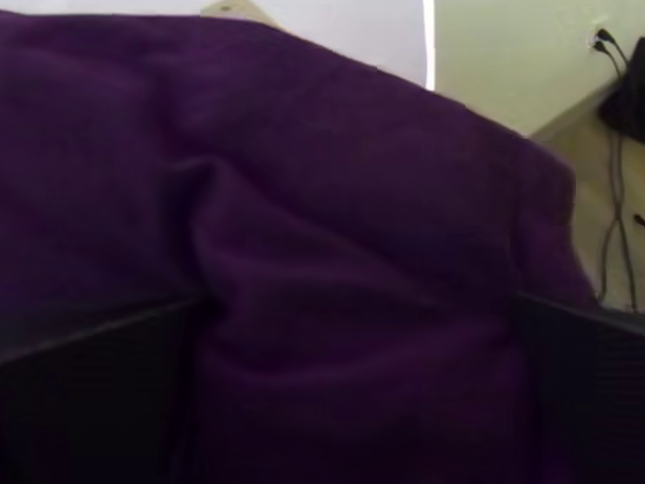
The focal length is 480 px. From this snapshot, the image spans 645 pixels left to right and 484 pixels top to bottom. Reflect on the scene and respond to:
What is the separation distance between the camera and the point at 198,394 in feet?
0.32

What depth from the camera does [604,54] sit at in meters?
1.03

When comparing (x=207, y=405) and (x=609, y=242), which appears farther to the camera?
(x=609, y=242)

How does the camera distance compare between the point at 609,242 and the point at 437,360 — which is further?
the point at 609,242

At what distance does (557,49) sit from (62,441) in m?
1.11

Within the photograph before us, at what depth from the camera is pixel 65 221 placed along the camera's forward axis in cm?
11.6

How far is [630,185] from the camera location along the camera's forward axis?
1171 millimetres

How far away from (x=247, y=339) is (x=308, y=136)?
0.175 feet

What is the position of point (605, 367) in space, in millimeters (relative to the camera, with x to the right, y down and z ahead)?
(47, 23, 69)

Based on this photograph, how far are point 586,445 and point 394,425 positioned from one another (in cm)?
4.4

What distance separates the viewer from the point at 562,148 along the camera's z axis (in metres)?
1.26

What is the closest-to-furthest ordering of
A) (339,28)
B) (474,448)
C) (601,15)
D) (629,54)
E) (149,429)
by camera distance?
(149,429) → (474,448) → (339,28) → (601,15) → (629,54)

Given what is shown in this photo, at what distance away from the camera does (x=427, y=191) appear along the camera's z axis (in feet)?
0.38

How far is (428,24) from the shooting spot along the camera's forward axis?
2.215ft

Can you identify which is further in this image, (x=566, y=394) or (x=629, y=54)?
(x=629, y=54)

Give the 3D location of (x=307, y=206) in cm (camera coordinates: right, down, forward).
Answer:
(-0.4, -0.9, 11.7)

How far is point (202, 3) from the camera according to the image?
18.53 inches

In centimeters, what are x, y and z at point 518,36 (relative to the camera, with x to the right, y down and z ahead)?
(37.7, -39.6, 80.5)

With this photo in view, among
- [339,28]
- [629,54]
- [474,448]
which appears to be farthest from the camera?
[629,54]

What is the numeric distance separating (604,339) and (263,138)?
0.304ft

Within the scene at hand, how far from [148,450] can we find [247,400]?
2.8 cm

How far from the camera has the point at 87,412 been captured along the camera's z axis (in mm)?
64

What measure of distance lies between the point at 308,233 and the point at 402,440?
55mm
